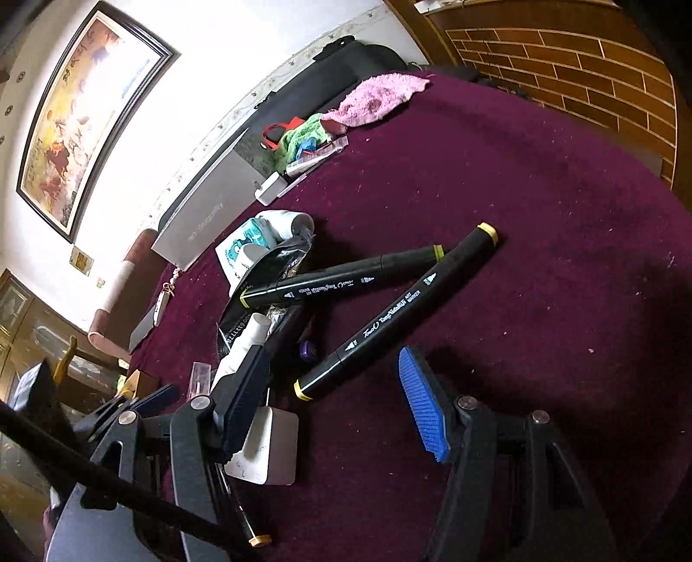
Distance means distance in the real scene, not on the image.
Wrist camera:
Q: Work out how far pixel [188, 202] is from pixel [148, 200].
A: about 62.9 inches
Q: Which one's nearer, pixel [189, 295] or pixel [148, 200]?
A: pixel [189, 295]
Q: Which sits closer to the camera, pixel [281, 179] or pixel [485, 82], in this frame?
A: pixel [281, 179]
Q: What distance is there between pixel [281, 179] and pixel [291, 494]?
A: about 14.9 inches
Q: What's the range from the camera to pixel [284, 189]?
A: about 14.9 inches
Q: Along the viewing direction, how far away is pixel [188, 202]?
A: about 16.2 inches
Q: Estimate depth: pixel [291, 494].
A: about 4.8 inches
Q: Kindly provide the distance between pixel [284, 189] and pixel [189, 295].
A: about 9.7 inches
